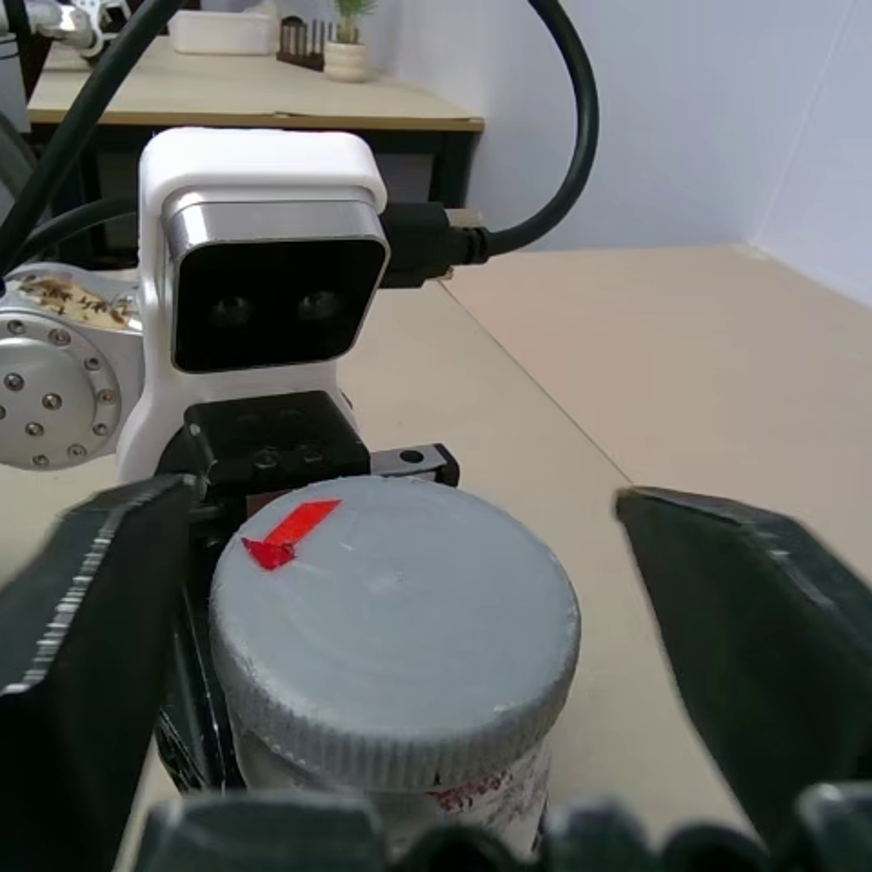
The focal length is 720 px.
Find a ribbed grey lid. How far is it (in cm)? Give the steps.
Position in the image: (393, 616)
Opposite edges: (213, 634), (578, 634)
Size in the image = 578 - 213 = 365 px
Physical size ≈ 4.4 cm
Depth = focal length * physical size / size in the image = 720 * 4.4 / 365 = 8.7 cm
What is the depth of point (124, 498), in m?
0.081
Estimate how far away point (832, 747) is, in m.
0.063
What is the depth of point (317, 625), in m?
0.086
